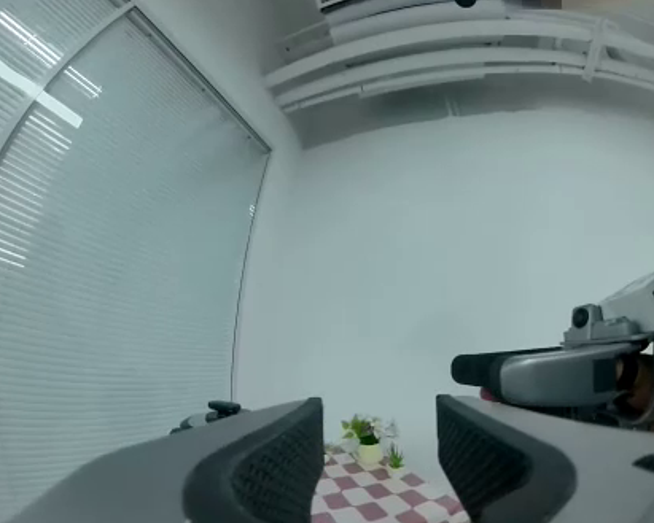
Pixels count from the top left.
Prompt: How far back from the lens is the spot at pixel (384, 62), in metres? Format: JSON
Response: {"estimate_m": 1.19}

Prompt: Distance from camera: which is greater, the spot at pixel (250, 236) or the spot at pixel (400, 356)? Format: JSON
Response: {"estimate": "spot at pixel (250, 236)"}

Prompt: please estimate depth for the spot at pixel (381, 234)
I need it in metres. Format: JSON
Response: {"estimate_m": 1.23}

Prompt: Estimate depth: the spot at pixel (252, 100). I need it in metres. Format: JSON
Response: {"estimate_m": 1.31}

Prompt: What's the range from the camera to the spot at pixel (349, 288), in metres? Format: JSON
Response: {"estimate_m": 1.21}

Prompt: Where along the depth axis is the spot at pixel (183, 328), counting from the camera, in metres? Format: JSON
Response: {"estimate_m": 0.90}

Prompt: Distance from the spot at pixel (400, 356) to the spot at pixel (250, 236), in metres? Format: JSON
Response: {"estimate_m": 0.96}

